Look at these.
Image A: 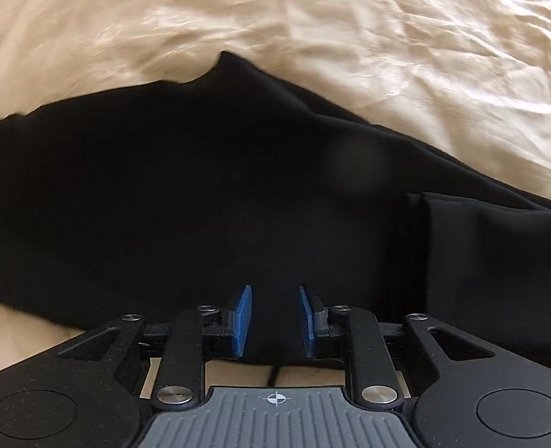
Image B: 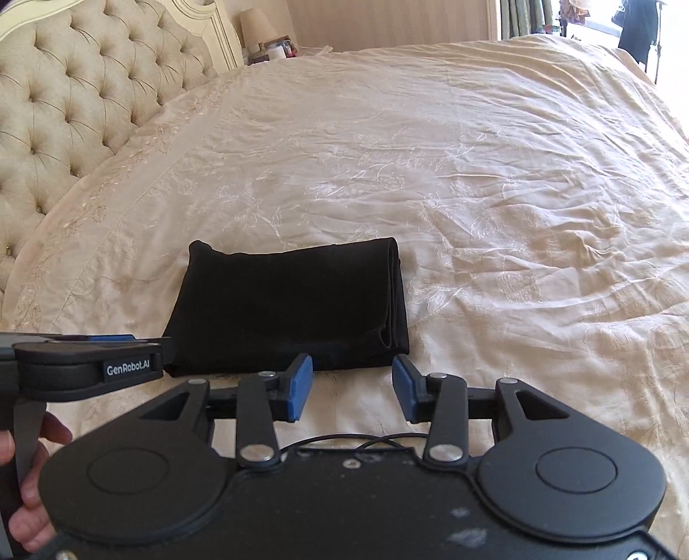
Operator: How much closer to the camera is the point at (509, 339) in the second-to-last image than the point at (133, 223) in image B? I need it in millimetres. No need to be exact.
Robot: 382 mm
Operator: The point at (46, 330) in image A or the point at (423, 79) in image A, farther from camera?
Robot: the point at (423, 79) in image A
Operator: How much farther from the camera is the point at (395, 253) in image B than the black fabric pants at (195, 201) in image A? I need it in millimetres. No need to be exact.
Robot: 191 mm
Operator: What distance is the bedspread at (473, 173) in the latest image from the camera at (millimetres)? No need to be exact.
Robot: 492 mm
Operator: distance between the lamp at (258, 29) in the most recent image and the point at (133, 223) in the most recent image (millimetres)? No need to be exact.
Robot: 1655 mm
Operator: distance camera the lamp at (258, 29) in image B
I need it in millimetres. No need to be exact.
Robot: 1431 mm
